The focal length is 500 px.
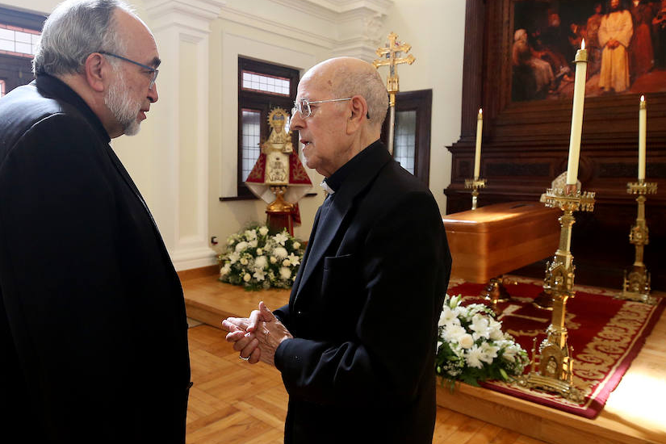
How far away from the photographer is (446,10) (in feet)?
27.3

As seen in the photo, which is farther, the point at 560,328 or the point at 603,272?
the point at 603,272

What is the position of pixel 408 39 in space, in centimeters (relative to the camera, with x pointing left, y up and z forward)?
(-124, 319, 885)

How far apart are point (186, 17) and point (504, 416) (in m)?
5.24

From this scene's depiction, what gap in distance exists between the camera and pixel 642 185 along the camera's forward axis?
509 centimetres

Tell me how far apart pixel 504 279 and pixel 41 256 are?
6.17 meters

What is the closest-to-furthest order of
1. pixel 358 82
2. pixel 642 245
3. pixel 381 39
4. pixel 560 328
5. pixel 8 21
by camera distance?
pixel 358 82, pixel 560 328, pixel 8 21, pixel 642 245, pixel 381 39

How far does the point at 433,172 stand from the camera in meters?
8.67

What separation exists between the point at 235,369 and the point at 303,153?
2.74 m

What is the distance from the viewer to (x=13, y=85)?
4717 mm

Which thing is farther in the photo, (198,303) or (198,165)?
(198,165)

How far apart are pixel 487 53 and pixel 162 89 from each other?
480 cm

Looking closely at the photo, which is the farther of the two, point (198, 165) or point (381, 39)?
point (381, 39)

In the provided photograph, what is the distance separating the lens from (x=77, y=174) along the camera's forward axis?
92 cm

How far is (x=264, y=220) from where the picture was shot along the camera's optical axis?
303 inches

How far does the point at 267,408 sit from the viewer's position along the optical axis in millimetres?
3219

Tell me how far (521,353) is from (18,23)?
5.45 m

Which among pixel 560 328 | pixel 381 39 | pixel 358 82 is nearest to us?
pixel 358 82

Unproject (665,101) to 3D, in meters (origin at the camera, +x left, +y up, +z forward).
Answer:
(-3.95, 1.48, 6.64)

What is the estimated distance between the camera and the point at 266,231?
260 inches

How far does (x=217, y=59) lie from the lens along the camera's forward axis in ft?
22.2

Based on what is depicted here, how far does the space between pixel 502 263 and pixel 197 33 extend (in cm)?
441

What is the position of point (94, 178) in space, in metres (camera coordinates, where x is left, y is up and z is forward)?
(0.48, 0.09, 0.94)
